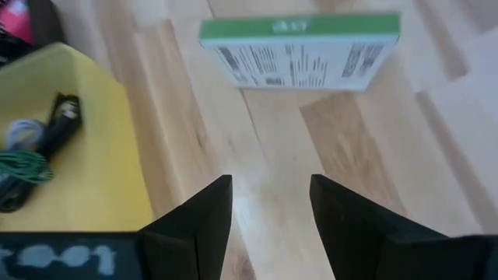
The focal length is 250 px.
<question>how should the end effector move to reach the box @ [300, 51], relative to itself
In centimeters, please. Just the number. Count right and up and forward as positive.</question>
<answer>(+2, +6, +7)</answer>
